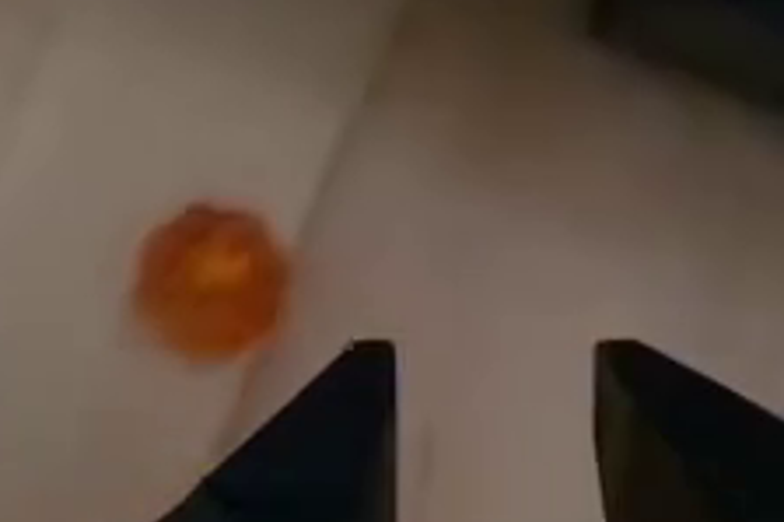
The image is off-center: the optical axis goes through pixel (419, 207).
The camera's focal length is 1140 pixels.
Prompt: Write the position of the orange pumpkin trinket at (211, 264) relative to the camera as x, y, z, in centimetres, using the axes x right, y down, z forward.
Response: (-3.1, 0.9, 17.1)

